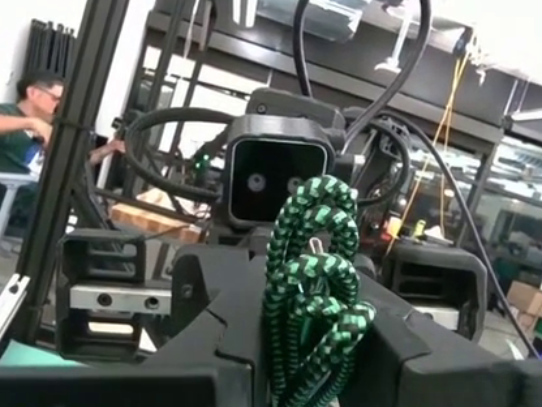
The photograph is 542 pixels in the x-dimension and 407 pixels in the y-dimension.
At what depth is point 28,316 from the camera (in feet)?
1.614

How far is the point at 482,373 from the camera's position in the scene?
1.59 inches

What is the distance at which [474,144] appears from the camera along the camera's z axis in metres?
4.264

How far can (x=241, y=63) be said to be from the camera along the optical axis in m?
3.692

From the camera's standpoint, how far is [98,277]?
0.599 feet

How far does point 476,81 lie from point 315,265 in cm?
467.3

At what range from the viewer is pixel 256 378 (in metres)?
0.066

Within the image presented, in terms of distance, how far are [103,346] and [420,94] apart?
4.358 meters

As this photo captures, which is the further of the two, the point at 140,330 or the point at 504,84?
the point at 504,84

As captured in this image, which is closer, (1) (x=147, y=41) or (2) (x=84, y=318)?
(2) (x=84, y=318)

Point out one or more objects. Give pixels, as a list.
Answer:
- cable (313,288)

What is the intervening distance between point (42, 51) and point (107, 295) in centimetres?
398.8

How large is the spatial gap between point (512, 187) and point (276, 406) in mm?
5089

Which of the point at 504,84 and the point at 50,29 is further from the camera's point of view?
the point at 504,84

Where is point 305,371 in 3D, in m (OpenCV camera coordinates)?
(0.006, 0.030, 0.076)

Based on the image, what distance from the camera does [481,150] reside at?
4300 millimetres

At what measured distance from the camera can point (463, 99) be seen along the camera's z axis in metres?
4.154

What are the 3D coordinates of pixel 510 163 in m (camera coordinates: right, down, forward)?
(2.493, -0.414, 4.443)
